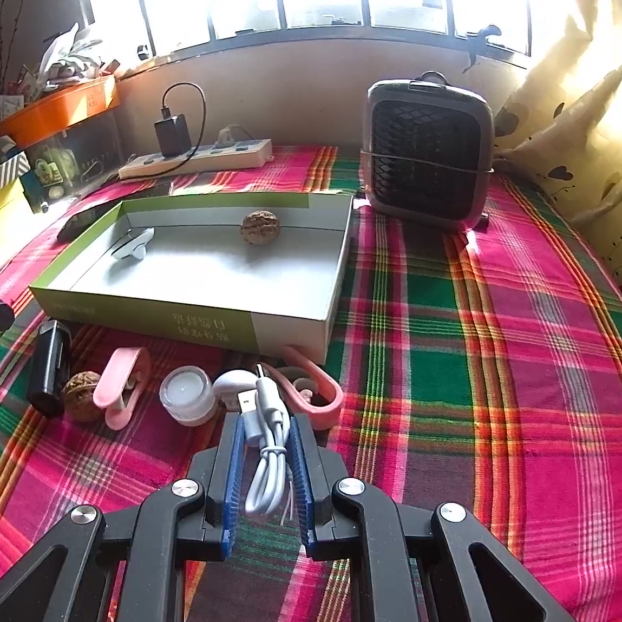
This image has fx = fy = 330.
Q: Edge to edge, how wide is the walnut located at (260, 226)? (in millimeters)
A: 32 mm
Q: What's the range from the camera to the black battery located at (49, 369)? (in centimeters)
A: 17.8 cm
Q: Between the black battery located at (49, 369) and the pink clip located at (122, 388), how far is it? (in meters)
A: 0.062 m
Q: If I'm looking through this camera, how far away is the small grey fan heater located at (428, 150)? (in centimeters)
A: 21.9 cm
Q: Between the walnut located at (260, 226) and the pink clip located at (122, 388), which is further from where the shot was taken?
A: the walnut
